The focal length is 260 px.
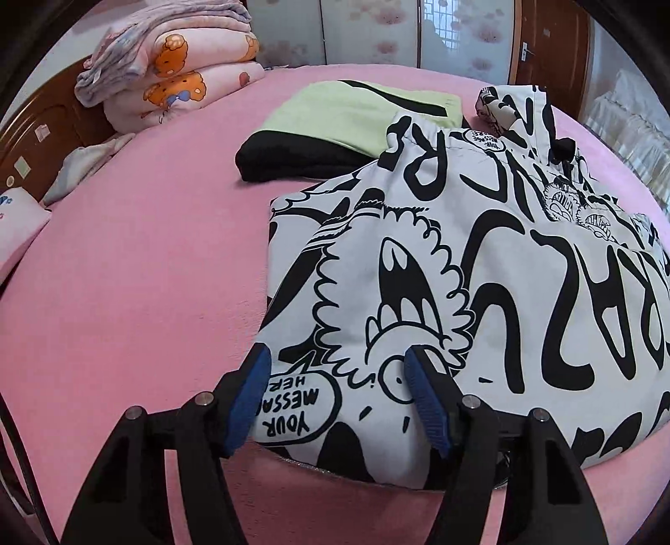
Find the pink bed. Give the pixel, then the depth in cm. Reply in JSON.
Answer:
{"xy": [138, 251], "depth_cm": 19.8}

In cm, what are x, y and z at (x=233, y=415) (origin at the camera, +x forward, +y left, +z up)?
(7.0, 3.1, -4.1)

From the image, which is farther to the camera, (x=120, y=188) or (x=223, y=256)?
(x=120, y=188)

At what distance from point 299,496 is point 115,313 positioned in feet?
0.629

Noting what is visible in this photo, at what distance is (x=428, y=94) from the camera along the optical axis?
12.54 inches

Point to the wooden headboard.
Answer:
(45, 130)

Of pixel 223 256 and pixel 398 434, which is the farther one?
pixel 223 256

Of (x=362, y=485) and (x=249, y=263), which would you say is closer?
(x=362, y=485)

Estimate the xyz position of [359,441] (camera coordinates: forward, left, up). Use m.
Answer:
(0.085, -0.010, -0.060)

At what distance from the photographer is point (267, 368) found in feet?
0.347

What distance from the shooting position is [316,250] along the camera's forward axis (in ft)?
0.441

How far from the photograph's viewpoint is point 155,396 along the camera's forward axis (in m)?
0.118

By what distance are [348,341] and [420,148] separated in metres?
0.177

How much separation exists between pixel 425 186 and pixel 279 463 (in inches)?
7.73

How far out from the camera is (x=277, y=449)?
3.52 inches

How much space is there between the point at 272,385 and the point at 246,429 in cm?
2.9

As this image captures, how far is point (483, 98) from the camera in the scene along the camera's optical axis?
0.897ft

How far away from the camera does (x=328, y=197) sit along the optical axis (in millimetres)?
188

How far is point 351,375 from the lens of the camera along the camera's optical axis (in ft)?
0.338
